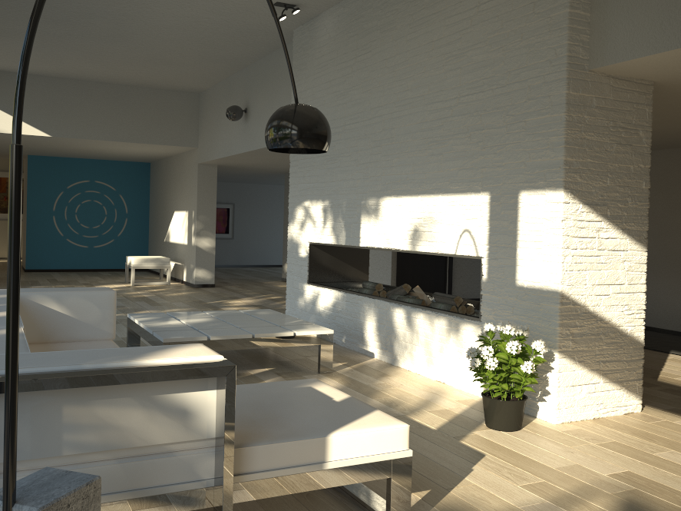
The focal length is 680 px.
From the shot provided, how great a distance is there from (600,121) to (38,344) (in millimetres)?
3330

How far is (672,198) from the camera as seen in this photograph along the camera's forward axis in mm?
7200

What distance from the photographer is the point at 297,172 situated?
22.4 feet

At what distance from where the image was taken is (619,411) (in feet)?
13.2

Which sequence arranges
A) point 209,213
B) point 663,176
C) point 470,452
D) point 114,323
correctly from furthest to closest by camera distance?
point 209,213 → point 663,176 → point 114,323 → point 470,452

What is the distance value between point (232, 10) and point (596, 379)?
4.58 m

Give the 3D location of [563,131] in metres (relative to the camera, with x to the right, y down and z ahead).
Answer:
(1.22, -0.67, 3.72)

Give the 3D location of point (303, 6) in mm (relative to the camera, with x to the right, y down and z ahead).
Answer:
(-338, -2283, 6177)

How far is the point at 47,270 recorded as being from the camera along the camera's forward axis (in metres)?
12.8

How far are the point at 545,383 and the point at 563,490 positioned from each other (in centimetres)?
106

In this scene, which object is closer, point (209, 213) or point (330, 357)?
point (330, 357)

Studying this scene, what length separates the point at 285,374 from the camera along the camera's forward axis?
4.79 metres

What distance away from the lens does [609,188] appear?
3.90 m

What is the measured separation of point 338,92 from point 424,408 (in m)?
3.14

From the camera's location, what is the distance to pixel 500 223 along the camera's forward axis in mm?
4172

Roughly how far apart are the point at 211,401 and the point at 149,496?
0.32 meters

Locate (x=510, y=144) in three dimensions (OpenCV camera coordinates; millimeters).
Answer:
(1021, -668, 4092)

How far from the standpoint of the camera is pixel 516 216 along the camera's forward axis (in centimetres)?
405

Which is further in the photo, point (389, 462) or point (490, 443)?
point (490, 443)

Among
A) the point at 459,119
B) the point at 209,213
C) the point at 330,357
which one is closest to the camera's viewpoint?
the point at 459,119

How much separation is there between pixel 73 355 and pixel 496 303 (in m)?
2.82

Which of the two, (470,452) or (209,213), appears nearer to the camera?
(470,452)

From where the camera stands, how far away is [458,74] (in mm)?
4530
